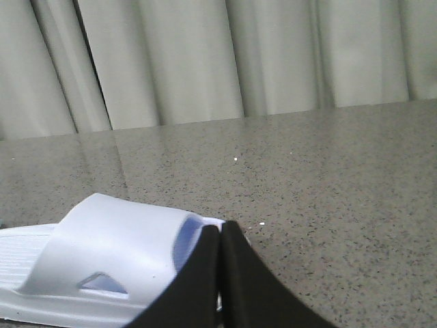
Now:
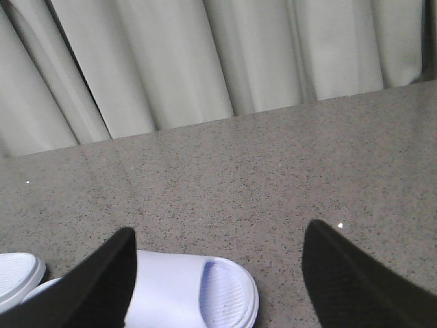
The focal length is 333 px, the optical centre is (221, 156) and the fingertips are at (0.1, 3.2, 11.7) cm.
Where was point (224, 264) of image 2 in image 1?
[212, 221]
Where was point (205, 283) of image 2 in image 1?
[184, 235]
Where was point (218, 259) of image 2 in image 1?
[206, 218]
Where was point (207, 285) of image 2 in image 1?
[186, 239]
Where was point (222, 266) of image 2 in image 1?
[209, 223]
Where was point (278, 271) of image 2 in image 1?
[281, 244]
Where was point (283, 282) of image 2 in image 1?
[286, 255]
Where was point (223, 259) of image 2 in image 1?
[212, 219]
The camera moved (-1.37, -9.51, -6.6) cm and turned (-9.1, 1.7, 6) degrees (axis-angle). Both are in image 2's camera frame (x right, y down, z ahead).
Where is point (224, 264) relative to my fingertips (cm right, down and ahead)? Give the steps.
Same point in image 1: (212, 221)
Lens distortion: small
With the camera's turn undone = (212, 221) rotated by (9.1, -1.7, -6) degrees = (206, 169)
Disparity in y = 169 - 264 = -95 px
Pixels from centre = 169 - 156 = 13 px
Depth = (focal length * move down - pixels from centre * move ahead) / disparity = (333 * (-9.51) - 13 * (-6.6)) / (-95) = (-3166.83 - (-85.8)) / (-95) = -3081.03 / (-95) = 32.4 cm
Right of the camera = (x - centre x) * depth / focal length = (224 - 221) * 32.4 / 333 = 0.3 cm
Down from the camera = (y - centre y) * depth / focal length = (264 - 156) * 32.4 / 333 = 10.5 cm
From the fingertips = (right, down, depth) - fingertips = (0.3, 10.5, 32.4) - (0.1, 3.2, 11.7) = (0.2, 7.3, 20.7) cm
Between the fingers? no
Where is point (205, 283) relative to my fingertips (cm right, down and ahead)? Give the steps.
Same point in image 1: (184, 235)
Lens distortion: small
With the camera's turn undone = (184, 235) rotated by (9.1, -1.7, -6) degrees = (181, 185)
Disparity in y = 185 - 283 = -98 px
Pixels from centre = 185 - 156 = 29 px
Depth = (focal length * move down - pixels from centre * move ahead) / disparity = (333 * (-9.51) - 29 * (-6.6)) / (-98) = (-3166.83 - (-191.4)) / (-98) = -2975.43 / (-98) = 30.4 cm
Right of the camera ≈ -1.4 cm
Down from the camera ≈ 11.4 cm
From the fingertips = (right, down, depth) - fingertips = (-1.4, 11.4, 30.4) - (0.1, 3.2, 11.7) = (-1.5, 8.2, 18.7) cm
Between the fingers? no
